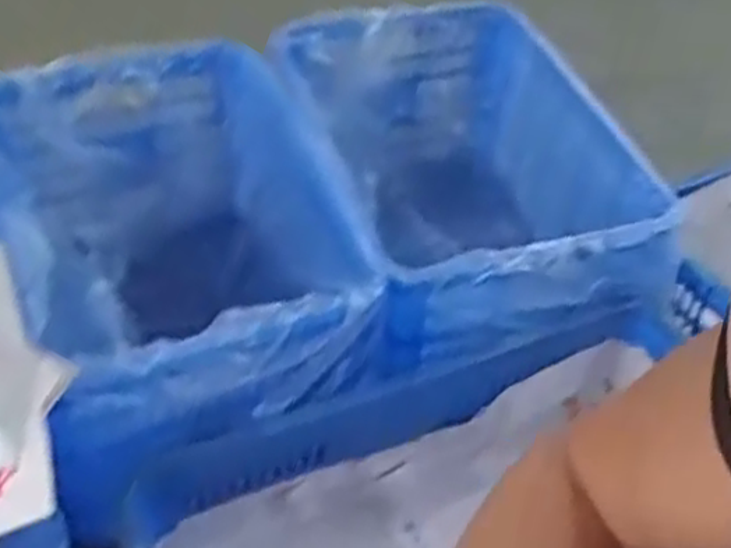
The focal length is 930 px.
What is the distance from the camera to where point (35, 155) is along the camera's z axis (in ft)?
3.782

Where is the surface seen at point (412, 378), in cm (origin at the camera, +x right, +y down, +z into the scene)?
(4.6, 10.3, 91.3)

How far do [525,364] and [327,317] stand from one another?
0.251 m

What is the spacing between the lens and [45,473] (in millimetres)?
686

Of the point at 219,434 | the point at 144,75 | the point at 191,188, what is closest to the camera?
the point at 219,434

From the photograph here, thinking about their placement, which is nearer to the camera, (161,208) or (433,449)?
(433,449)

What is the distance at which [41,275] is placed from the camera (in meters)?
1.035

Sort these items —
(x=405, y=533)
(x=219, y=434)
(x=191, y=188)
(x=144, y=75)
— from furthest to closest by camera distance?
(x=191, y=188), (x=144, y=75), (x=405, y=533), (x=219, y=434)

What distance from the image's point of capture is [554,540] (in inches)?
13.86

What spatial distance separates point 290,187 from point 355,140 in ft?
0.387

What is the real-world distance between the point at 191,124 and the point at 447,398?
1.706 ft

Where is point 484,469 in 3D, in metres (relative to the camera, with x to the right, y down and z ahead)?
(0.126, 0.207, 0.979)

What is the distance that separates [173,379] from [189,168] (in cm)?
51.9

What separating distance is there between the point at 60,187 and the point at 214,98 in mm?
221

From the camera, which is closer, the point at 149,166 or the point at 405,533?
the point at 405,533

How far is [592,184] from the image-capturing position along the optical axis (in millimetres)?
1133

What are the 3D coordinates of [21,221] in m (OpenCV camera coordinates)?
(-0.382, -0.059, 1.063)

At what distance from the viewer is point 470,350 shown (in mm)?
950

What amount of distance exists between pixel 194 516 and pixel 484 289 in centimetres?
35.0

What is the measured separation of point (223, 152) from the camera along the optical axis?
1229 millimetres

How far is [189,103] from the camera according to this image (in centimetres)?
120.6

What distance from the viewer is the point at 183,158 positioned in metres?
1.233

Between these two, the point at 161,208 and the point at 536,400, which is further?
the point at 161,208
